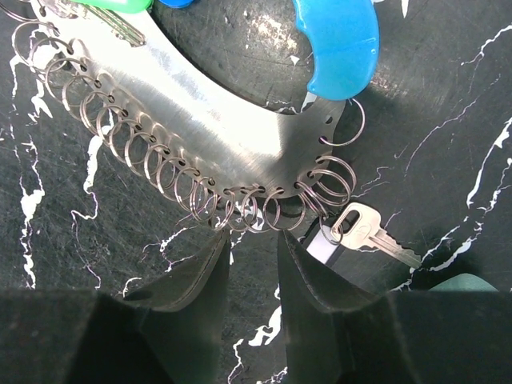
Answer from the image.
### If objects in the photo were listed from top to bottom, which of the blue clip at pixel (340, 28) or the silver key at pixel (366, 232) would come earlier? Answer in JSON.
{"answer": "the blue clip"}

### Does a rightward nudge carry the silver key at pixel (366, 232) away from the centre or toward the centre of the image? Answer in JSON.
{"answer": "away from the centre"}

